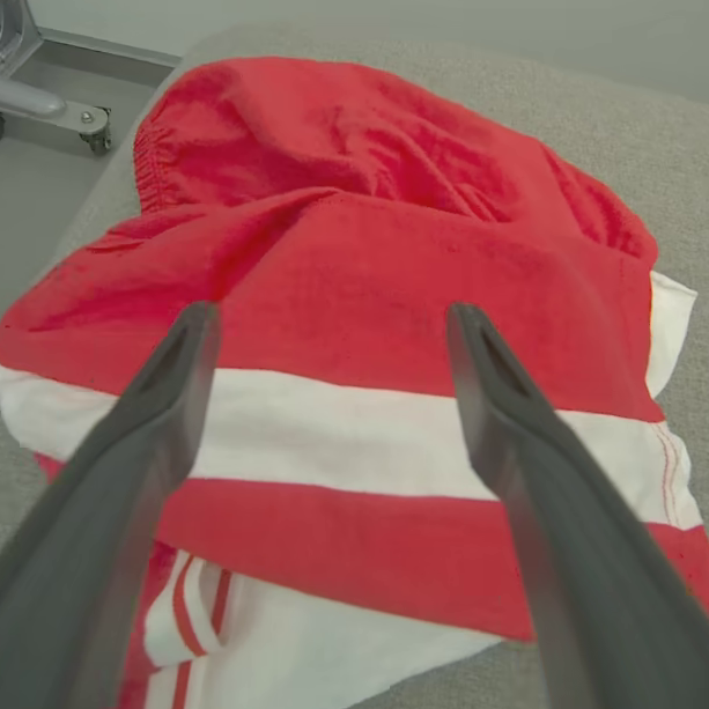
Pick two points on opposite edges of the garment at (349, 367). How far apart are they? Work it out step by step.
Real span ≈ 27.1 cm
Endpoints: (280, 59), (417, 670)
Apparent span = √((417 − 280)² + (670 − 59)²) = 626 px
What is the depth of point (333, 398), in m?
0.17
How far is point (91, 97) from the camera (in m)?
0.80
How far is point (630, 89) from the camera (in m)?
0.39
